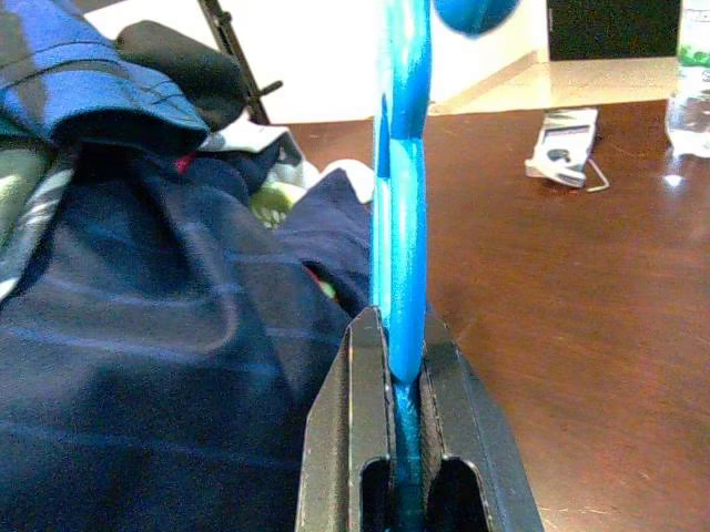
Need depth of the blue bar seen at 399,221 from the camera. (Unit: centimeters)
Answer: about 7.0 cm
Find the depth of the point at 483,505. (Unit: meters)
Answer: about 0.061 m
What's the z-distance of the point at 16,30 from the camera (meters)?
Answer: about 0.149 m
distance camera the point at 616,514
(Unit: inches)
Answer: about 7.8 in
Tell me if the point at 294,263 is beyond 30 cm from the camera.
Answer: nope
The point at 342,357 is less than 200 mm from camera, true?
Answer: yep
